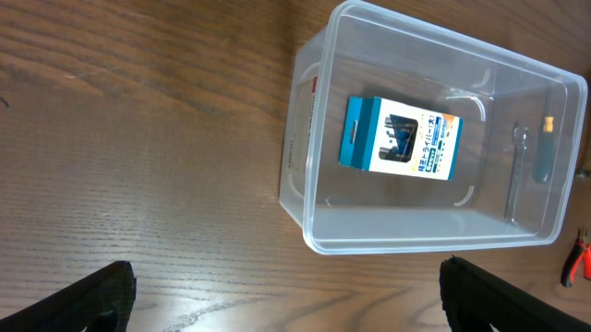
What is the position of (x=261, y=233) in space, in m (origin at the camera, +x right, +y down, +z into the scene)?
(-0.037, 0.069, 0.307)

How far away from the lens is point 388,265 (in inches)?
14.77

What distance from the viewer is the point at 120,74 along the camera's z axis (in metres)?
0.244

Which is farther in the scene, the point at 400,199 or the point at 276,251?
the point at 400,199

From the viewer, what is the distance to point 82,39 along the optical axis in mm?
232

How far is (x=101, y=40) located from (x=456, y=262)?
28.3 cm

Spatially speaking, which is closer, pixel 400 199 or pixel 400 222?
pixel 400 222

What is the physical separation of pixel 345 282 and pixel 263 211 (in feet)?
0.453

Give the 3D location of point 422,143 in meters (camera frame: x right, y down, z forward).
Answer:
(0.136, -0.026, 0.329)

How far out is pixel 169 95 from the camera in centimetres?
26.0

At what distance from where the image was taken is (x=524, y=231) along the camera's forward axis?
353 millimetres

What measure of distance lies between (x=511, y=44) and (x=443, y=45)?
0.250m

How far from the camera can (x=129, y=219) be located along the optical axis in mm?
260

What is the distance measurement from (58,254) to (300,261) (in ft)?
0.717

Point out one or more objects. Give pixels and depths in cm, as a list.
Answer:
- box (399, 138): 31.8 cm
- container (416, 246): 26.8 cm

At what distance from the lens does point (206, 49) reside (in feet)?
0.874

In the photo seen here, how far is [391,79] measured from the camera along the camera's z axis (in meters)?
0.343

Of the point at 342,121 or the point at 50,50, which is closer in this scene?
the point at 50,50
